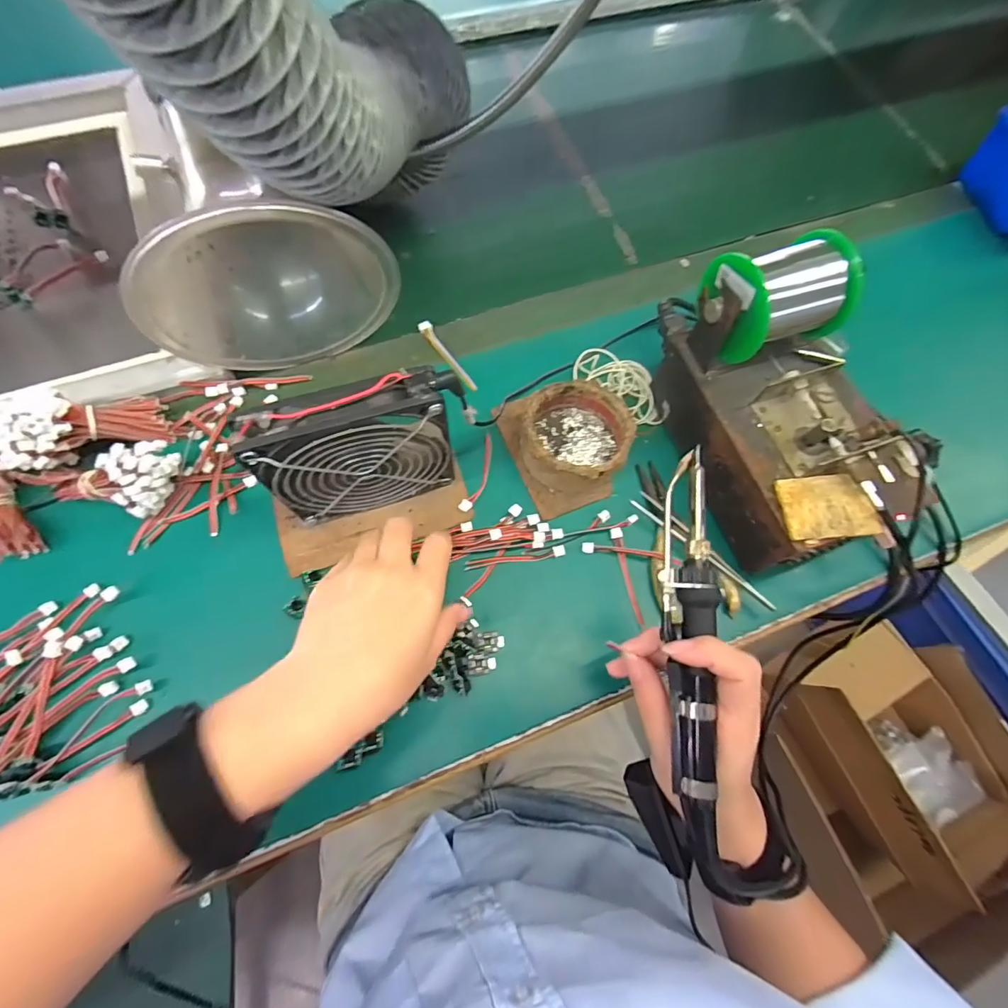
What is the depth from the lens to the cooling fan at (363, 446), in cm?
32.0
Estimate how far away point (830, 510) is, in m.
0.303
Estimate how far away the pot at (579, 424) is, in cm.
38.0
